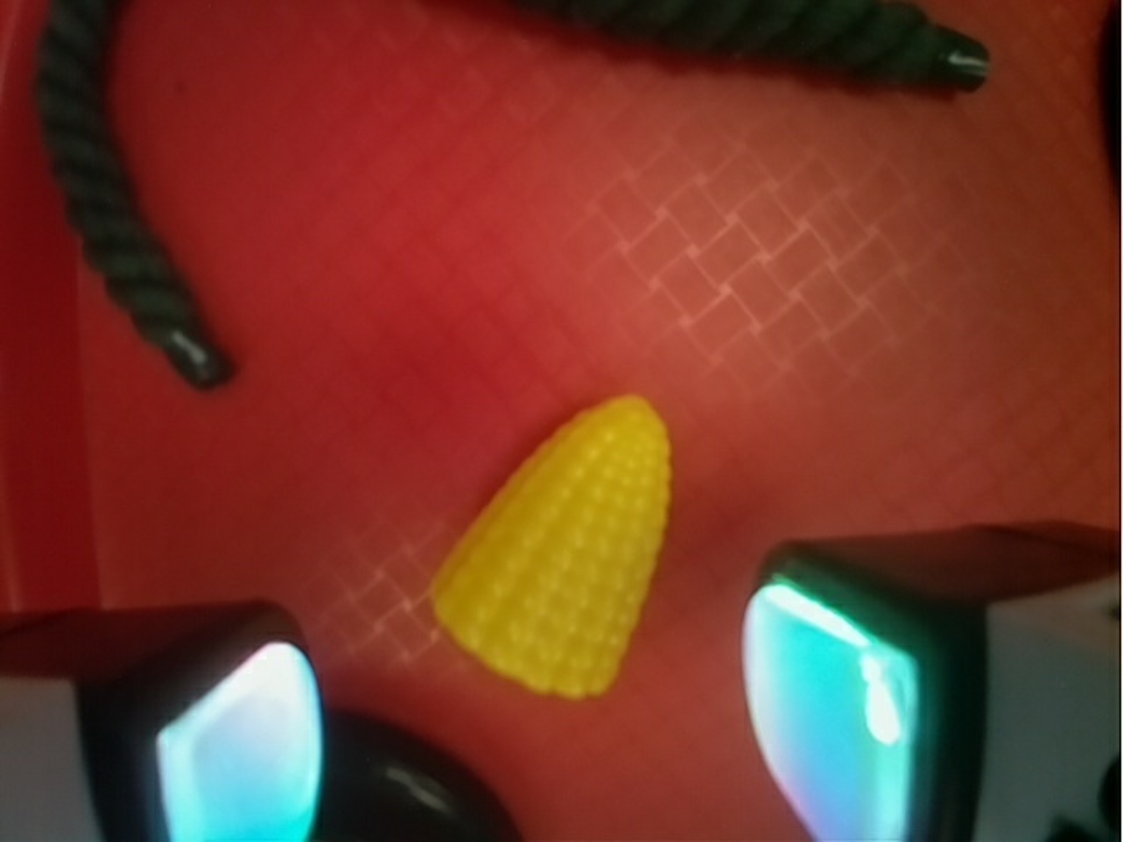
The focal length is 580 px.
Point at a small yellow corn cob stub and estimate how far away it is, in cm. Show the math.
Location: (562, 548)
Edge pixels: (494, 498), (651, 576)
Size in the image = √((651 - 494)² + (576 - 498)²) = 175 px
Real size ≈ 2.6 cm
Depth = focal length · real size / size in the image = 580 · 2.6 / 175 = 8.6 cm
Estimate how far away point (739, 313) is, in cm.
9.7
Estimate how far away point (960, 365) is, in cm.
9.5
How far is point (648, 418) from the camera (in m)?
0.085
